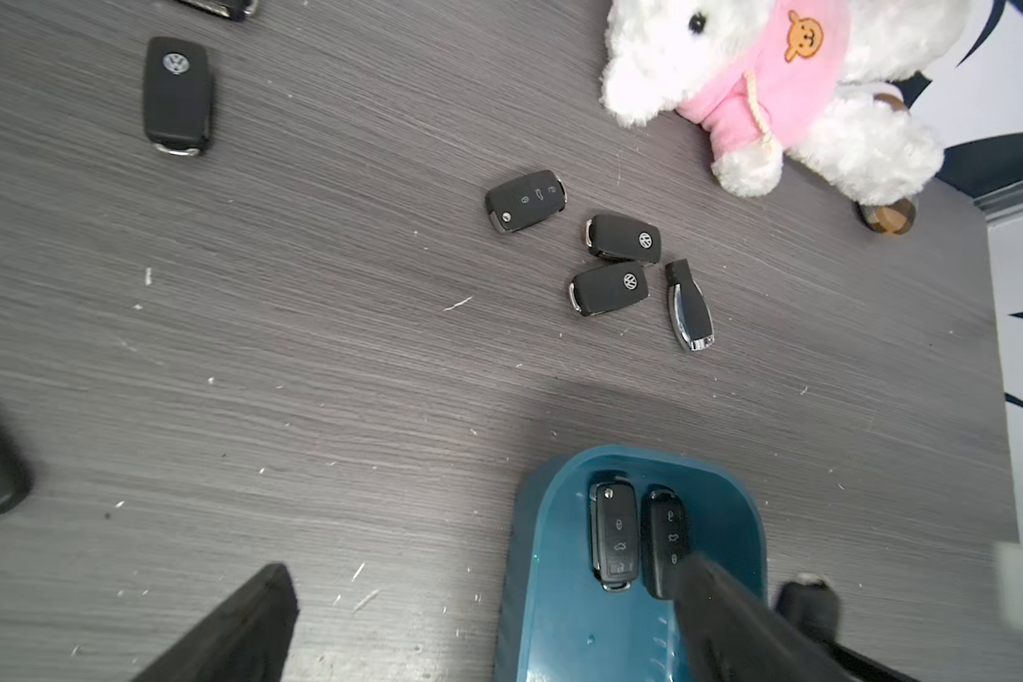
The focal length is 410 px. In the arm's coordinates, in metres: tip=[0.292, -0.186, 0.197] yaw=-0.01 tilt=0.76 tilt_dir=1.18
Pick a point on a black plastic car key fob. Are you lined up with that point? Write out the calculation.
Black plastic car key fob: pixel (620, 239)
Going straight down, the gripper lands at: (385, 504)
Gap right in the picture ~ 0.178 m
Gap up in the picture ~ 0.191 m
Picture right, in the arm's axes = (cos(yaw), sin(yaw)) = (cos(-0.01), sin(-0.01)) = (1.000, -0.010)
Picture up, in the arm's axes = (-sin(yaw), cos(yaw)) = (0.010, 1.000)
Move = gap right * picture right + gap up * picture up = 0.178 * (1.000, -0.010) + 0.191 * (0.010, 1.000) = (0.180, 0.189) m
Target = tip + move = (0.292, -0.186) + (0.180, 0.189) = (0.472, 0.003) m
Distance to move = sqrt(0.180**2 + 0.189**2) = 0.261 m
Lined up (within 0.02 m)? 0.261 >= 0.02, so no
